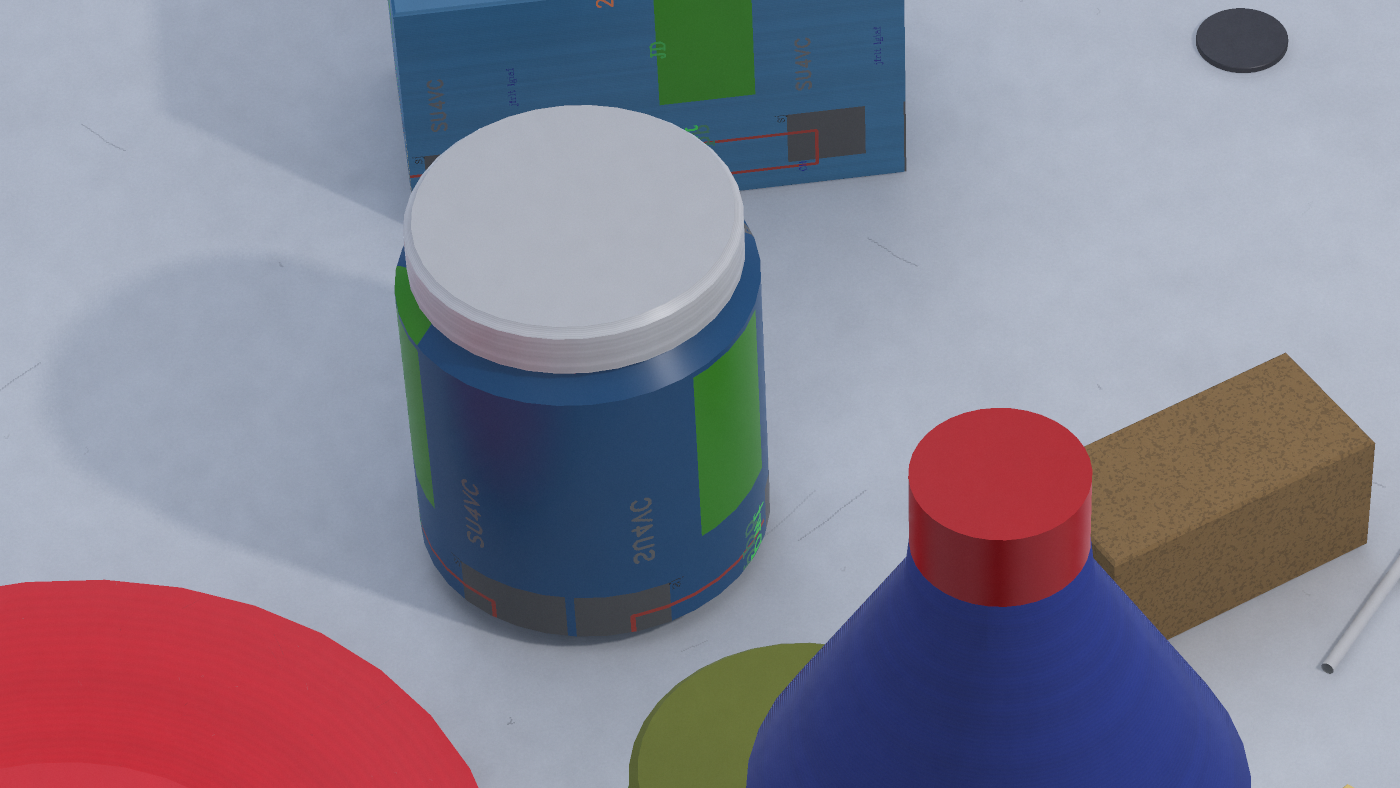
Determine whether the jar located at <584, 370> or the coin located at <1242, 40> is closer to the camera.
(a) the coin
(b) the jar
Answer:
b
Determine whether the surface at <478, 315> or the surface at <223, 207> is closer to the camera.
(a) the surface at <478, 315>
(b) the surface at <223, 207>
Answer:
a
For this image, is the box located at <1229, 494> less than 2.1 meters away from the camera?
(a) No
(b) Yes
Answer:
b
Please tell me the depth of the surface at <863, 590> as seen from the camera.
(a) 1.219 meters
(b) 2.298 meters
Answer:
a
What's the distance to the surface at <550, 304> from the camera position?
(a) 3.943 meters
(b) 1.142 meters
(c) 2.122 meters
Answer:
b
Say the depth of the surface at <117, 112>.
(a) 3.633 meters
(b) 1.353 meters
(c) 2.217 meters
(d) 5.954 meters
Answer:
b
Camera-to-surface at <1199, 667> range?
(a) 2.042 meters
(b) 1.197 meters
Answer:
b
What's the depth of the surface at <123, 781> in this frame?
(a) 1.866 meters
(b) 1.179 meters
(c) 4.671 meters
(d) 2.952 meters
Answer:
b
